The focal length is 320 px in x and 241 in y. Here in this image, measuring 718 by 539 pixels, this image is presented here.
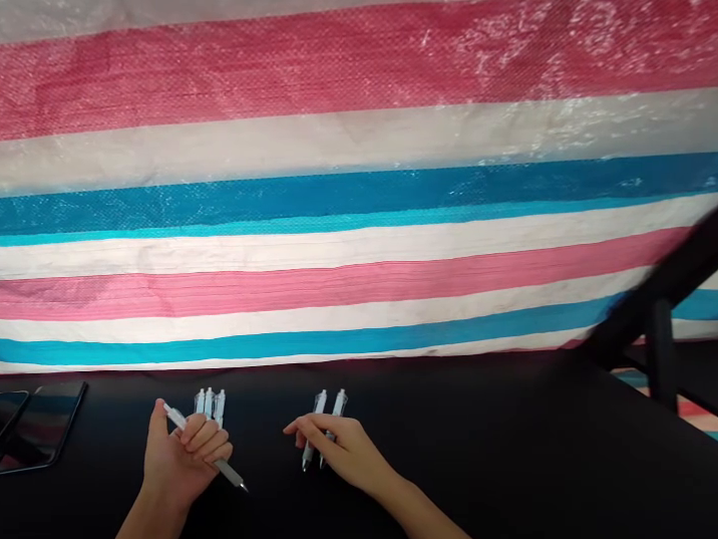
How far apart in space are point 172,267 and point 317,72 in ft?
0.840

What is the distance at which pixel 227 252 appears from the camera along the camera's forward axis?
316 millimetres

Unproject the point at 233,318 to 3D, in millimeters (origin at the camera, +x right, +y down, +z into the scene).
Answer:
(-149, 79, 364)

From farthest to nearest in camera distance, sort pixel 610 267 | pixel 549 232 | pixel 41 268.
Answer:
pixel 610 267 → pixel 549 232 → pixel 41 268

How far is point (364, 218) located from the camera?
0.333 metres

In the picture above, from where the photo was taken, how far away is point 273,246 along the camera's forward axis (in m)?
0.325

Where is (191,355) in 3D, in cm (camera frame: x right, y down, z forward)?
(-23.7, 16.5, 40.6)

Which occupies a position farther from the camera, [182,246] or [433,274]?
[433,274]

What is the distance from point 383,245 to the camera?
364 millimetres

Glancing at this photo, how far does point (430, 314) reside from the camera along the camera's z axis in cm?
47.2

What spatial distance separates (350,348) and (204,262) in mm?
281

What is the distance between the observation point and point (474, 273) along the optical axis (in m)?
0.433

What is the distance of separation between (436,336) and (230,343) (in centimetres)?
30.6

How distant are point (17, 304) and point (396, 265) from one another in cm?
44.9

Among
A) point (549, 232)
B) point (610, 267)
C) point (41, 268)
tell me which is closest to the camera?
point (41, 268)

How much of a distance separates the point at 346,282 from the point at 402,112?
209mm

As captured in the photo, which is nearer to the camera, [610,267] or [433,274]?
[433,274]

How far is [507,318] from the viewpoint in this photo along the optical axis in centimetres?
54.7

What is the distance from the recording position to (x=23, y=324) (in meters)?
0.283

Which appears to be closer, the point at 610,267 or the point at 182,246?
the point at 182,246

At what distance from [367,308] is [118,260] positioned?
31.1cm

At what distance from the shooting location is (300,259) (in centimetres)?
34.2

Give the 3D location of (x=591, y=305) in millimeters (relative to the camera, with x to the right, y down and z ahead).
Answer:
(331, 77, 614)
